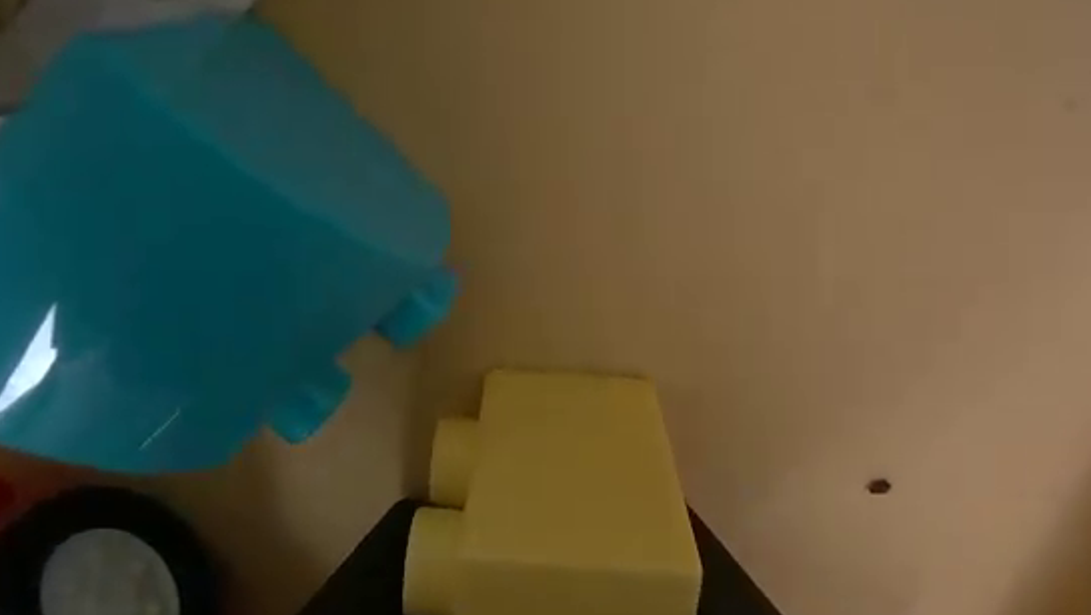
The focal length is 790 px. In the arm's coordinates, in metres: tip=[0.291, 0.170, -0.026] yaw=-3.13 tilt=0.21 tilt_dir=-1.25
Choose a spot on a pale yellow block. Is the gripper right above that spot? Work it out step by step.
Pale yellow block: at (575, 547)
Spot straight below the gripper: (535, 535)
Error right in the picture ≈ 0.005 m
Error up in the picture ≈ 0.018 m
Picture right, in the arm's axes = (cos(yaw), sin(yaw)) = (cos(-3.13), sin(-3.13)) = (-1.000, -0.012)
Picture up, in the arm's axes = (-sin(yaw), cos(yaw)) = (0.012, -1.000)
Move = error right × picture right + error up × picture up = 0.005 × (-1.000, -0.012) + 0.018 × (0.012, -1.000) = (-0.005, -0.018) m
Goal = tip + move = (0.291, 0.170) + (-0.005, -0.018) = (0.286, 0.152) m
Length of the move = √((-0.005)² + (-0.018)²) = 0.019 m
Lined up (within 0.02 m)? 0.019 < 0.02, so yes
